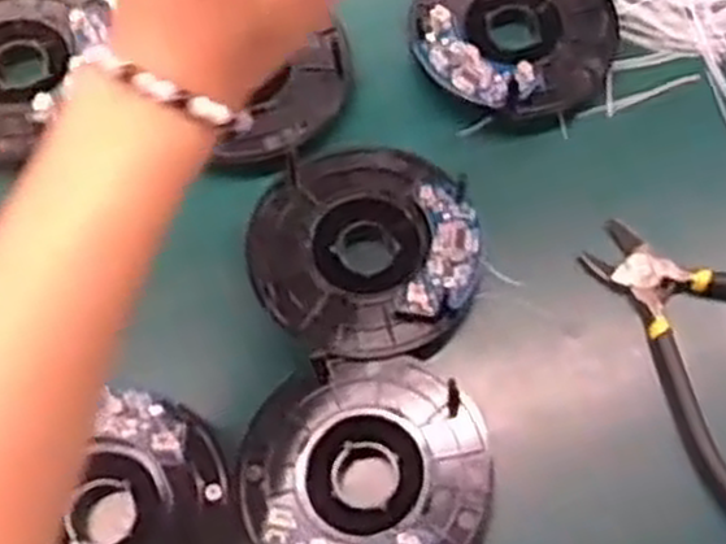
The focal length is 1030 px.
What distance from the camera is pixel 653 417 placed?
1.473ft

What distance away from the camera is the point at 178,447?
436mm

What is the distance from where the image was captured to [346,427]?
44.3 cm

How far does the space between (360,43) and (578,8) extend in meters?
0.114

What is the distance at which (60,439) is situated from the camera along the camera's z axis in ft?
1.030

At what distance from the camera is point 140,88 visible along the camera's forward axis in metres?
0.298

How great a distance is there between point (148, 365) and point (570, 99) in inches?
10.37

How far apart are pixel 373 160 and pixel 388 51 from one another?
0.076 meters

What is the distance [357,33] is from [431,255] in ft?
0.469

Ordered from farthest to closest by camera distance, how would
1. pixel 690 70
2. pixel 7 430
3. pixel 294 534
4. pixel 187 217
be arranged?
pixel 187 217 > pixel 690 70 > pixel 294 534 > pixel 7 430

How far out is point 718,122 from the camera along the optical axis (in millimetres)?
501

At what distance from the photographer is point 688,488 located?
17.33 inches

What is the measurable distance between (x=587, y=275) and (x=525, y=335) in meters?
0.041

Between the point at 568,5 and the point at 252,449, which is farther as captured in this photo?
the point at 568,5

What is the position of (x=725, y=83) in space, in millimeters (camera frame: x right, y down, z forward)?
(183, -95, 505)

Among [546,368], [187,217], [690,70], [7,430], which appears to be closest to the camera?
[7,430]

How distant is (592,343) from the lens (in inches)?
18.18

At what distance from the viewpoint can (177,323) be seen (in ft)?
1.875

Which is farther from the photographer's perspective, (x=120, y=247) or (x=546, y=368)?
(x=546, y=368)

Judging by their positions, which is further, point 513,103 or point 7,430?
point 513,103

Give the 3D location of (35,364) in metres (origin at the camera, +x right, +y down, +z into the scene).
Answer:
(-0.091, 0.026, 0.304)

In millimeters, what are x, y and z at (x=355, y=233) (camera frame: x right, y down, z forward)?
(-3, -18, 475)

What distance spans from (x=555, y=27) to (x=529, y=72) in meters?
0.042
